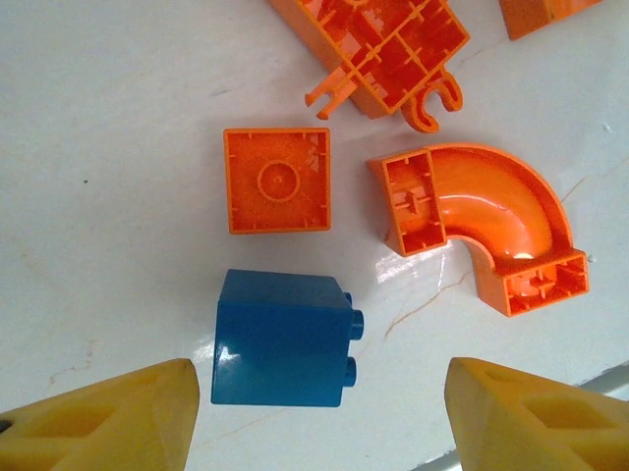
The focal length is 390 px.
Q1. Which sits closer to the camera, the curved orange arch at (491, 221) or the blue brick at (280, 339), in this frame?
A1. the blue brick

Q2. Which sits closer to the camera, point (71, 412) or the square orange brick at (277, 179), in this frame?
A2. point (71, 412)

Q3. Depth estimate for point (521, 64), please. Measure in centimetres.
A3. 13.4 cm

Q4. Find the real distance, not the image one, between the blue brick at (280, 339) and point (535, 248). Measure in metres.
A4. 0.094 m

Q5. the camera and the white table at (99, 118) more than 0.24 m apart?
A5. no

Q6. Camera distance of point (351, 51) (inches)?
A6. 4.5 in

